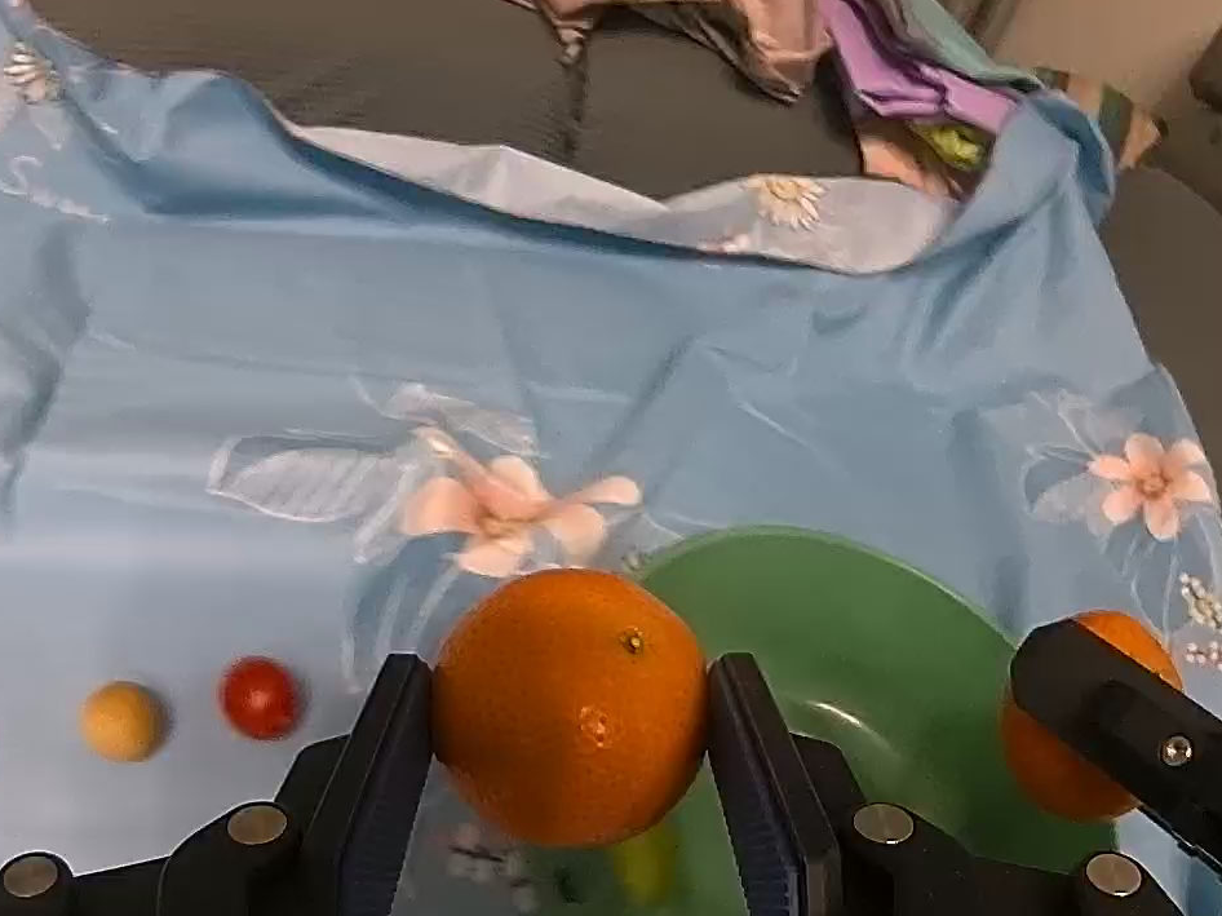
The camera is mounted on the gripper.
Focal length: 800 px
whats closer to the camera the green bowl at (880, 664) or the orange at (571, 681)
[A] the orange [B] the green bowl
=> A
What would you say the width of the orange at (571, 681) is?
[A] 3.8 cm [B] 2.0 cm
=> A
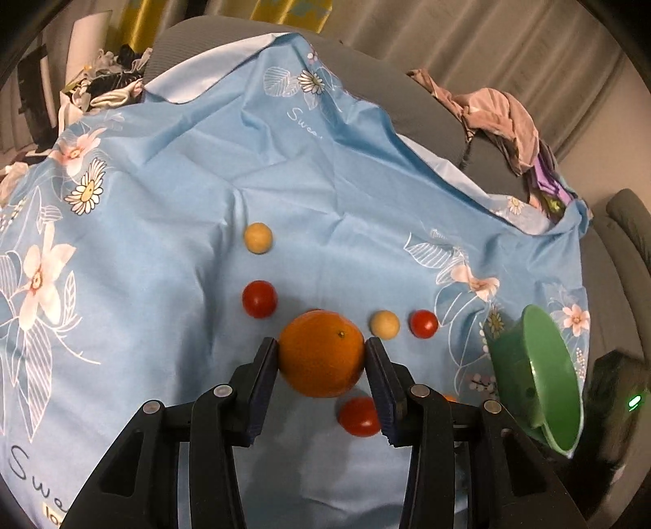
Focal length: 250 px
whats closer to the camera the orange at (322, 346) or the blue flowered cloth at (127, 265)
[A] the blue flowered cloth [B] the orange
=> B
